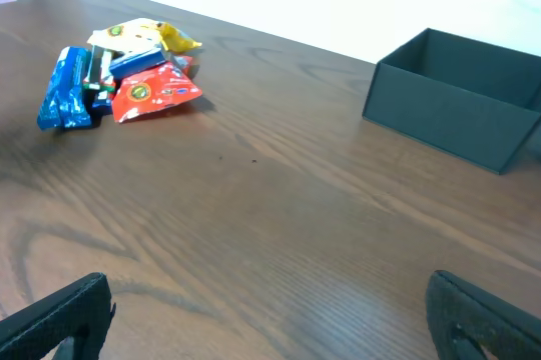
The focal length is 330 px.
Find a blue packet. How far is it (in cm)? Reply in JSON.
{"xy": [133, 63], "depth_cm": 43.7}
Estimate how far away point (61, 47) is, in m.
0.576
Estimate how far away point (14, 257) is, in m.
0.262
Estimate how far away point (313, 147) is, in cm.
39.4
